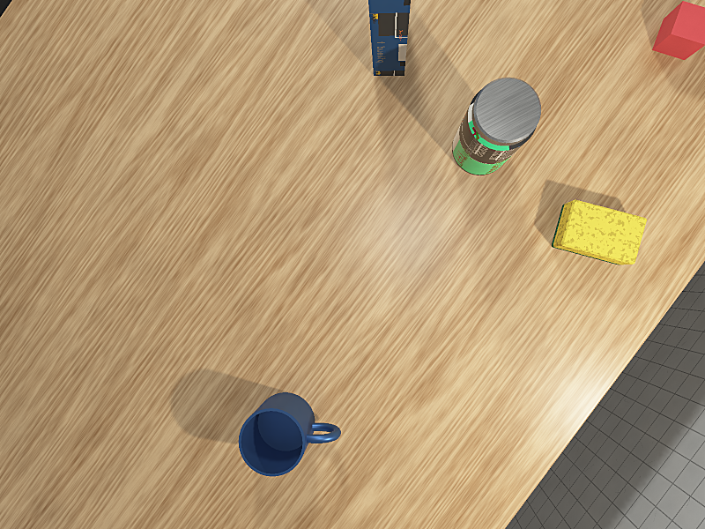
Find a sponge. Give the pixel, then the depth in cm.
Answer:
(598, 233), 56.7 cm

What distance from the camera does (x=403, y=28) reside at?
506 millimetres

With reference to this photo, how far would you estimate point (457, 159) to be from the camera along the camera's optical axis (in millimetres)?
596

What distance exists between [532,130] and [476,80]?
0.183 m

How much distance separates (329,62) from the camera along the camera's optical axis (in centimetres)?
63.3

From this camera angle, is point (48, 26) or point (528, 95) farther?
point (48, 26)

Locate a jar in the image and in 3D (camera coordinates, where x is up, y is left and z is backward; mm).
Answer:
[496, 125], at (132, -137, -470)

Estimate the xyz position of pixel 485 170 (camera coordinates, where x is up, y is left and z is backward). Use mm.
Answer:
(111, -156, -582)

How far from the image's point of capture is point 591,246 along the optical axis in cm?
56.7

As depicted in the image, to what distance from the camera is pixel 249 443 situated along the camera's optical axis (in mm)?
581

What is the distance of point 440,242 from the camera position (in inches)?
24.30

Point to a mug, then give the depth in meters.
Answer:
[280, 435], 0.622 meters

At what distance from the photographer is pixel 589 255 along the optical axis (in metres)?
0.588

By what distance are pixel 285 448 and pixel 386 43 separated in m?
0.495

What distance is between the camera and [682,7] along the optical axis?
1.850 feet

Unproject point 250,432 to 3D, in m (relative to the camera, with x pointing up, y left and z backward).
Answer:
(-0.201, 0.122, -0.591)

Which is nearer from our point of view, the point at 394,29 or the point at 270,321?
the point at 394,29

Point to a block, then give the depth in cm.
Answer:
(682,31), 56.3 cm

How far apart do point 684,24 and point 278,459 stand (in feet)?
2.270

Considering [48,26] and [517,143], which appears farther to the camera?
[48,26]

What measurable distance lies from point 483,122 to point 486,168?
10.8cm
